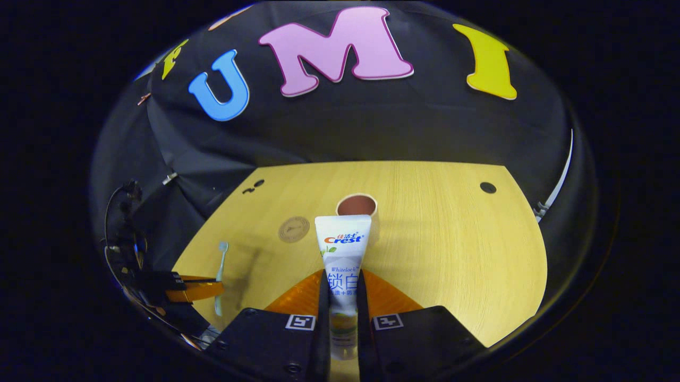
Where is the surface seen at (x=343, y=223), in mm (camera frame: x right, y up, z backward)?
(2, -20, -104)

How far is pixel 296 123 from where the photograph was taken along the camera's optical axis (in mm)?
508

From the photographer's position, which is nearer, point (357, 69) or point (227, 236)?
point (357, 69)

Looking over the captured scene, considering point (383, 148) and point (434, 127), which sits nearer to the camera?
point (434, 127)

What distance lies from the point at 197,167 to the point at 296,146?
65.9cm

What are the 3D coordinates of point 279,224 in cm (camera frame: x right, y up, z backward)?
(-17.9, -9.5, -46.9)

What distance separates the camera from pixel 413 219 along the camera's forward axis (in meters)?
0.367

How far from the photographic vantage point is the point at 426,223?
0.349 m

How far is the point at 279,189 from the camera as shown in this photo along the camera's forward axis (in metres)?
0.626

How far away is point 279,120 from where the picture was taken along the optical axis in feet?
1.647

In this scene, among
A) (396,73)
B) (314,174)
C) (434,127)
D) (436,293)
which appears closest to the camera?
(436,293)

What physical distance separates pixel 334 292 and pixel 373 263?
220mm

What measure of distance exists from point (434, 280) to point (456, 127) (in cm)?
45.2

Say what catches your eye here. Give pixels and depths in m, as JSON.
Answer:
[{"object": "cup", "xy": [356, 206], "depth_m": 0.355}, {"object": "toothpaste", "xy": [342, 265], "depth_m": 0.119}]

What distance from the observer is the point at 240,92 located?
0.389 m

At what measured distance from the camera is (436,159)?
0.504 meters

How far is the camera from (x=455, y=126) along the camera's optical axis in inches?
14.62

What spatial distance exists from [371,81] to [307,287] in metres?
0.473
